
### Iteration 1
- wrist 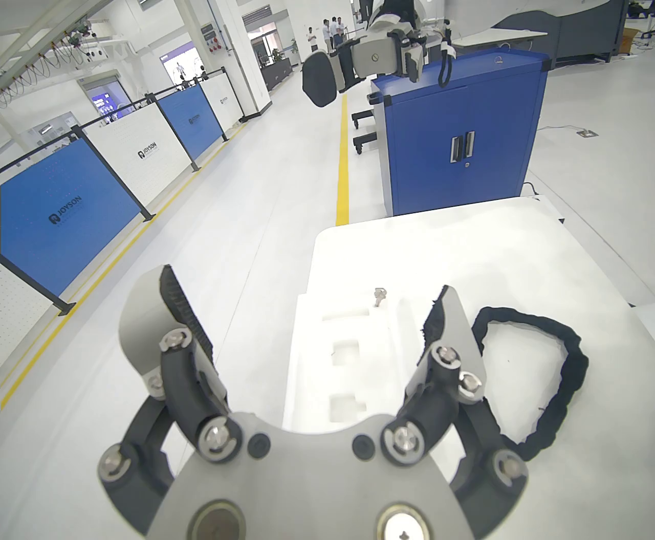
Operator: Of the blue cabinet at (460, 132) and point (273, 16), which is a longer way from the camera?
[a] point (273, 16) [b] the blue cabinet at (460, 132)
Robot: [a] point (273, 16)

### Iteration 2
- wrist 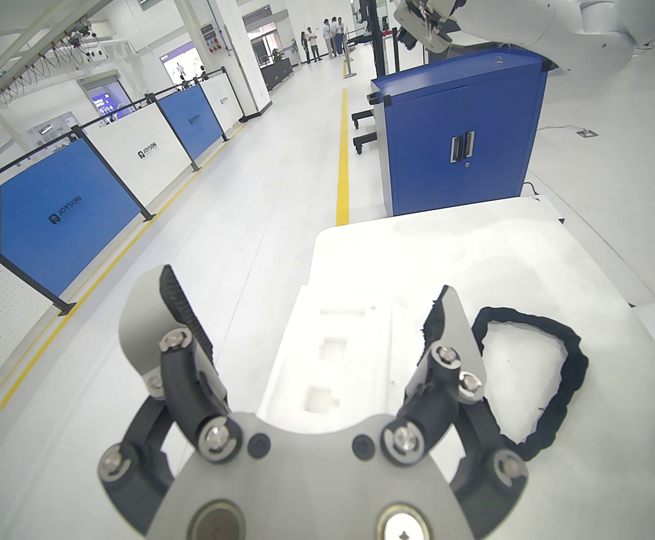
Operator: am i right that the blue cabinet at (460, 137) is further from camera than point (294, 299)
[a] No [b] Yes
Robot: [a] No
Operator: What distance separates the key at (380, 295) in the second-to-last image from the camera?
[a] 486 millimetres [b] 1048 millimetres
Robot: [a] 486 millimetres
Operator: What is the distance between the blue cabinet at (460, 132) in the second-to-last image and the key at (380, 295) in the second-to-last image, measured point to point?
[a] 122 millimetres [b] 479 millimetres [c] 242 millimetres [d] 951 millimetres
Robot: [d] 951 millimetres

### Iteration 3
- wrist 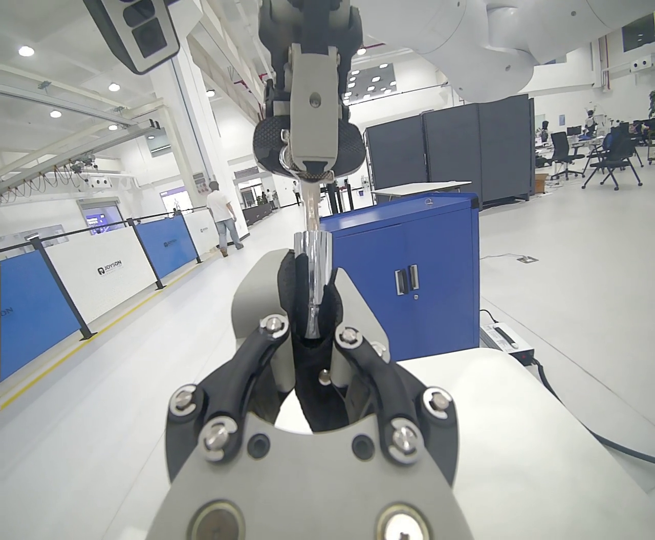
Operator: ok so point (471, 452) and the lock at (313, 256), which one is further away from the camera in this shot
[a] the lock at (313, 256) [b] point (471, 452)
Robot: [b] point (471, 452)
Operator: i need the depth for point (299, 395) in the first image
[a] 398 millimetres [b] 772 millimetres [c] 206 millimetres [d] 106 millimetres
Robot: [a] 398 millimetres
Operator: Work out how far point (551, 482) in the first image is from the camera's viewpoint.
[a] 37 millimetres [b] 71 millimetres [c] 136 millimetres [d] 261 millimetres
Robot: [d] 261 millimetres
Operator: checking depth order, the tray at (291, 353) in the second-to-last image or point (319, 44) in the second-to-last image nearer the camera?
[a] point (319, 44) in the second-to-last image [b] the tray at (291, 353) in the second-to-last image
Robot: [b] the tray at (291, 353) in the second-to-last image
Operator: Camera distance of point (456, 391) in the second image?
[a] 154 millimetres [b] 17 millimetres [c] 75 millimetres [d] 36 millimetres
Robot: [c] 75 millimetres
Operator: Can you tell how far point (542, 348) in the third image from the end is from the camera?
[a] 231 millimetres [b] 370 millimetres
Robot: [b] 370 millimetres
